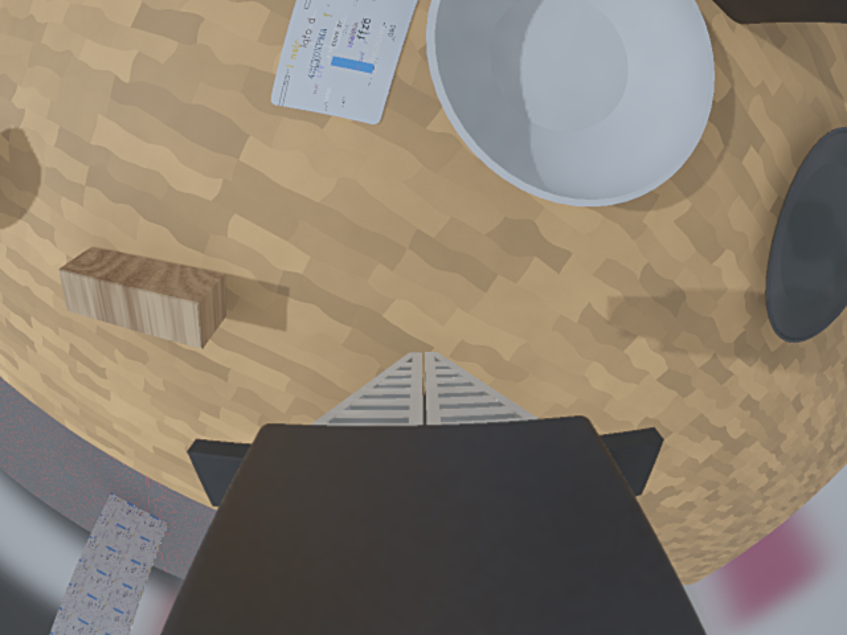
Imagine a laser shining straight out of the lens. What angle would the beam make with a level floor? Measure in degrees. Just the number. 59
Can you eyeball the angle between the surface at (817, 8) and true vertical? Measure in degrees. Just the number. 0
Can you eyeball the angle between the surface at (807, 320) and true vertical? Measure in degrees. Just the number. 68
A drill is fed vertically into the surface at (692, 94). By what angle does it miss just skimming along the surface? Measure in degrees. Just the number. 21
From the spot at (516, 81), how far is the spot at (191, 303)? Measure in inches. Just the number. 7.3
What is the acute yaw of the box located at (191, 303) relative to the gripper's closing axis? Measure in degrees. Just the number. 15
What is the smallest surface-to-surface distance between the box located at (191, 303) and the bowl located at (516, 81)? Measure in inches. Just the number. 5.6
